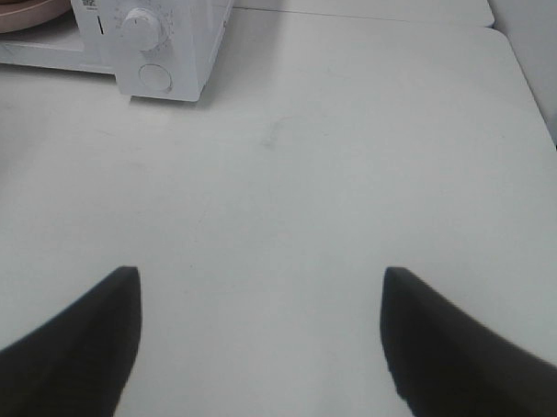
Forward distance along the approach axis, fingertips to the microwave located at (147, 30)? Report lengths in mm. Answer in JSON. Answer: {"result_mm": 365}
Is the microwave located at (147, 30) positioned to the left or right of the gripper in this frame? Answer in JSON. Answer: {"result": "left"}
